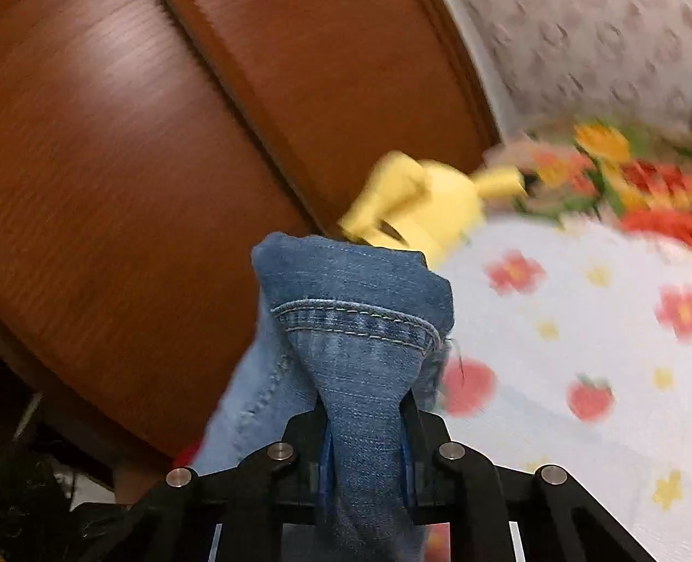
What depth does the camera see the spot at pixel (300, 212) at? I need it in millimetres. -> 803 millimetres
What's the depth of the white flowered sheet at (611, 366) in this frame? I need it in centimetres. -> 22.8 centimetres
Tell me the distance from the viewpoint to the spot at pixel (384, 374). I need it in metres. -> 0.098 metres
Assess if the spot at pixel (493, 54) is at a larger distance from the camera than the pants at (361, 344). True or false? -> true
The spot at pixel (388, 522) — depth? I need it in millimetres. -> 83 millimetres
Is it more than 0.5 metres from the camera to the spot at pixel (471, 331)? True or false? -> false
